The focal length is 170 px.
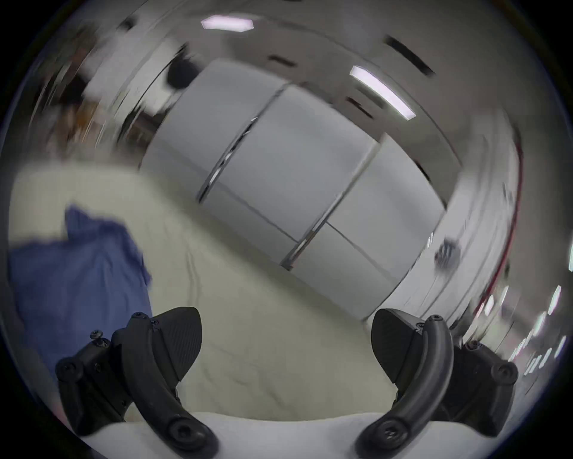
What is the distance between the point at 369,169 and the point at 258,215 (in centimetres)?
111.1

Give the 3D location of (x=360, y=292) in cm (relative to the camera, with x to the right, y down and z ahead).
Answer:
(79.8, 67.1, 163.2)

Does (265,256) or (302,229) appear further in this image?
(302,229)

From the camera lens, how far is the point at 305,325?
71.3 cm

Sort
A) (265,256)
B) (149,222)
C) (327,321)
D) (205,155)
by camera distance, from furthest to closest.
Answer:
(205,155) > (265,256) > (327,321) > (149,222)

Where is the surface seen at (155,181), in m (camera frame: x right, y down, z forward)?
(-0.803, -0.295, 0.804)

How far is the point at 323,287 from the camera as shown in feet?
5.24

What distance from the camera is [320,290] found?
1.60 meters

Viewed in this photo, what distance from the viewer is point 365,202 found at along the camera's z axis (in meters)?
1.45

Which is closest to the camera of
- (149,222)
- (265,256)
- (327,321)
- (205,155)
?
(149,222)

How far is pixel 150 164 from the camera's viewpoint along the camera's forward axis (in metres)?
1.37

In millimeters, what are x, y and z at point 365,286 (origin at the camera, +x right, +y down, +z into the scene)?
(834, 598, 1618)

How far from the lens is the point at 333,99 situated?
345.2 cm

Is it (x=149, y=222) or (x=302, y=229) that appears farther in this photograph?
(x=302, y=229)

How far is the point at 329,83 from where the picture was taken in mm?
4361

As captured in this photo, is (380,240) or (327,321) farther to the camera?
(380,240)

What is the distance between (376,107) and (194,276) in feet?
21.59

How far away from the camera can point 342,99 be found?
15.489 feet

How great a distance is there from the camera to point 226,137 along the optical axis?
1.34 meters

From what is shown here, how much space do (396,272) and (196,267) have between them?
1917 millimetres

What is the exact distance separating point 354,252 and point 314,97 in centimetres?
154.6

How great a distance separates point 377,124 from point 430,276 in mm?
5547

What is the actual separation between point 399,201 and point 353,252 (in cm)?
70.5
